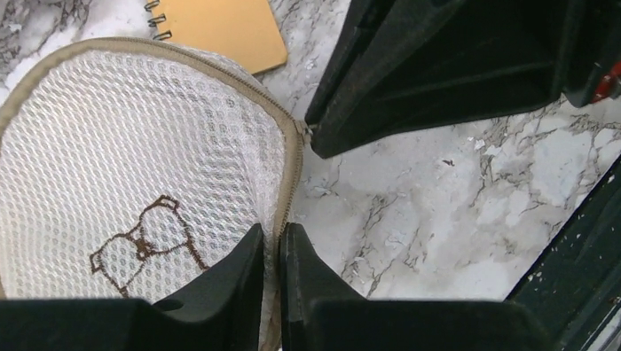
Q1. Give me the depth of pixel (357, 158). [cm] Number only.
A1. 27.6

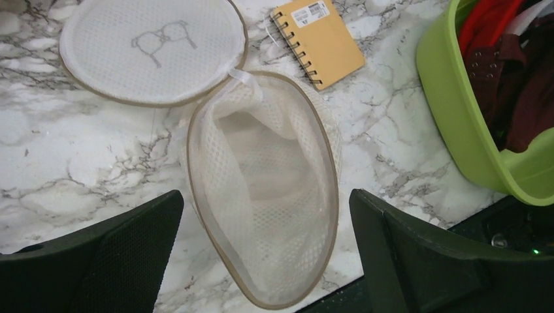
Q2. Give me the depth of pixel (486, 77). [cm] Number only.
A2. 33.9

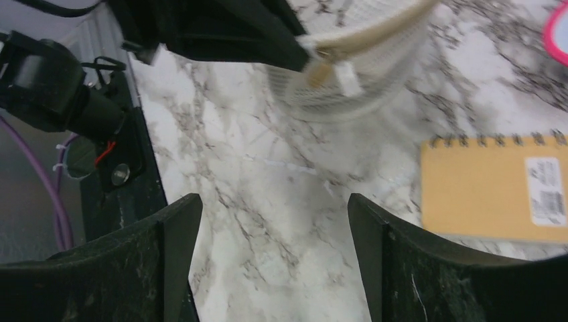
Q3. Give me the depth of pixel (304, 287). [cm] Number only.
A3. 26.0

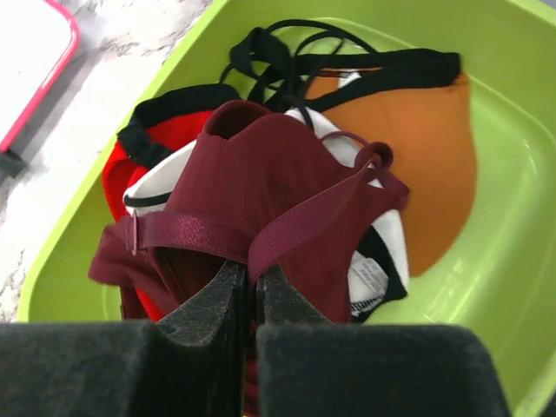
Q4. Give me the depth of pixel (87, 232). [cm] Number only.
A4. 25.6

